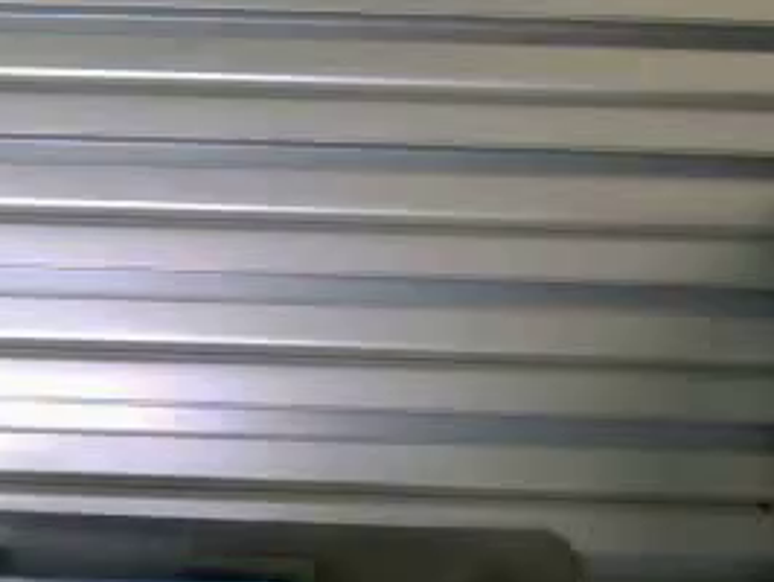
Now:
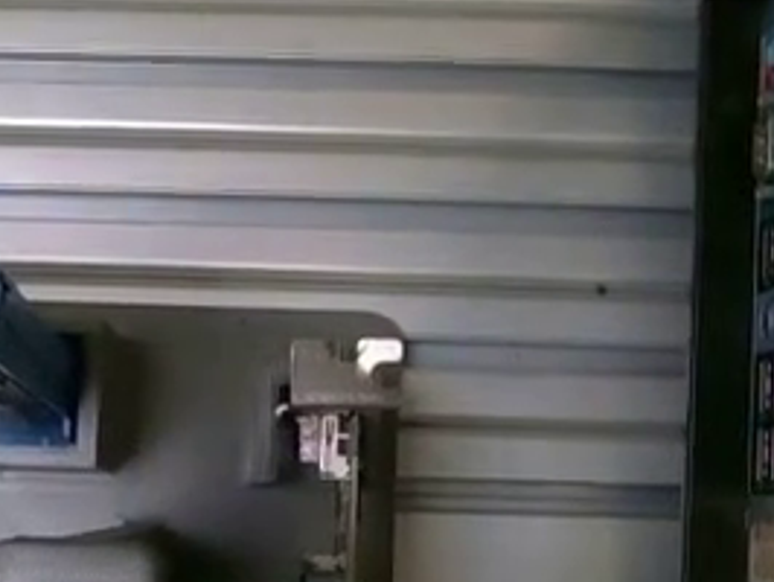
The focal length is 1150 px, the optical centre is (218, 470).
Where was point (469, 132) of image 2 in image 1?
[638, 352]
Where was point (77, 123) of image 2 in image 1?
[257, 342]
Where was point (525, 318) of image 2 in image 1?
[693, 534]
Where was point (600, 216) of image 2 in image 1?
[764, 434]
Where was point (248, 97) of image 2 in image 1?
[424, 317]
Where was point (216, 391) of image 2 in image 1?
out of view
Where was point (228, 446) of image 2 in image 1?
out of view
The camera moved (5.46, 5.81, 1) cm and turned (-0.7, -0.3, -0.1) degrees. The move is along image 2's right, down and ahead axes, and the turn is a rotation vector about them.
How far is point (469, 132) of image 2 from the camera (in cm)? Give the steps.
Match in image 1: (638, 352)
Lens distortion: small
Without the rotation = (638, 352) rotated by (0.7, 0.3, 0.1) degrees = (646, 338)
Disparity in y = 338 - 132 = 206 px
Pixels from centre = 338 - 470 = -132 px
Depth = (focal length * move down - pixels from centre * move ahead) / disparity = (1150 * 5.81 - (-132) * 1) / 206 = (6681.5 - (-132)) / 206 = 6813.5 / 206 = 33.1 cm
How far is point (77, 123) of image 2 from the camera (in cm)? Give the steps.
Match in image 1: (257, 342)
Lens distortion: small
Without the rotation = (257, 342) rotated by (0.7, 0.3, 0.1) degrees = (263, 328)
Disparity in y = 328 - 123 = 205 px
Pixels from centre = 328 - 470 = -142 px
Depth = (focal length * move down - pixels from centre * move ahead) / disparity = (1150 * 5.81 - (-142) * 1) / 205 = (6681.5 - (-142)) / 205 = 6823.5 / 205 = 33.3 cm
